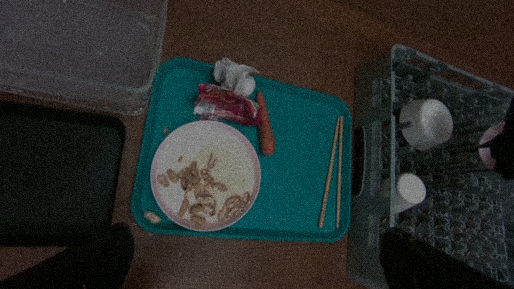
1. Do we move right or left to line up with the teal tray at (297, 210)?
right
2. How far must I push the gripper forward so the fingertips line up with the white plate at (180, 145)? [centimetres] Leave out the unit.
32.8
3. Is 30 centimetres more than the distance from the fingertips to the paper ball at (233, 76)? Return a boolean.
false
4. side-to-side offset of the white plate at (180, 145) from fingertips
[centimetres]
13.2 left
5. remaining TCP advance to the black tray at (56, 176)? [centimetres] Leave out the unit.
25.1
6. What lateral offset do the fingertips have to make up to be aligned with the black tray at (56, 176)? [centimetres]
30.1 left
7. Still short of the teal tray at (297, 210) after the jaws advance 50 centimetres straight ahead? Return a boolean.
false
